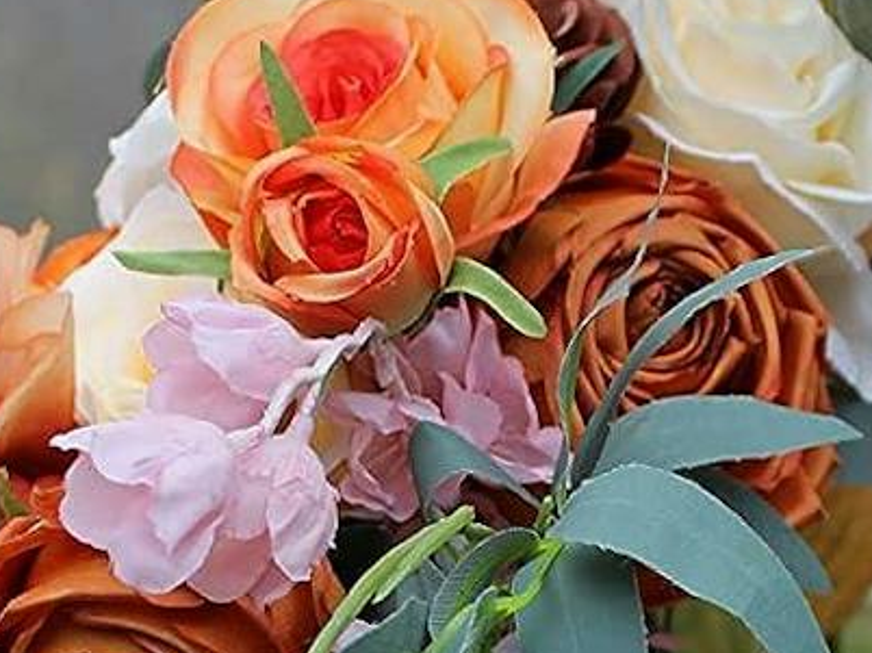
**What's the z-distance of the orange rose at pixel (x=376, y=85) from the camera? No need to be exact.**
34 in from the camera.

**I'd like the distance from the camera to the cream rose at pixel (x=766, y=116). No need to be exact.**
The depth is 36 in.

